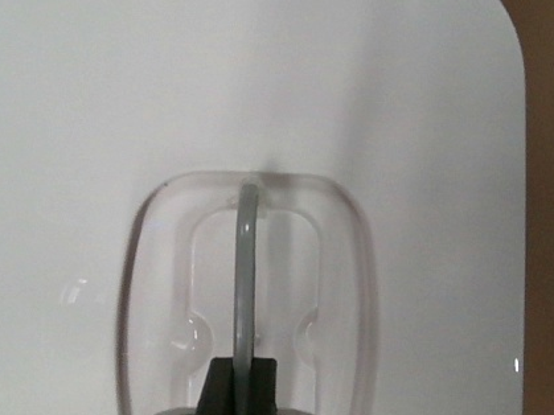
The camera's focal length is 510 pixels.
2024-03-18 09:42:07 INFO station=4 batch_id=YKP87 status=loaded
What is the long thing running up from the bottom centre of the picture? A thin grey rod, curved at the top
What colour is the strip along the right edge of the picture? Brown
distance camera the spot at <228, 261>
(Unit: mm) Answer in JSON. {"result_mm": 203}
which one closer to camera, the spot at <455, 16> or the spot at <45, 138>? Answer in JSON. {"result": "spot at <45, 138>"}
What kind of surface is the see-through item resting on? A smooth, shiny white surface
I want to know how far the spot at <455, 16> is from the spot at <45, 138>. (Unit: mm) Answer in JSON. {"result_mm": 171}
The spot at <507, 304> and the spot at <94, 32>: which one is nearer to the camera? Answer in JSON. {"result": "spot at <94, 32>"}
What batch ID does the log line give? The batch ID is YKP87.
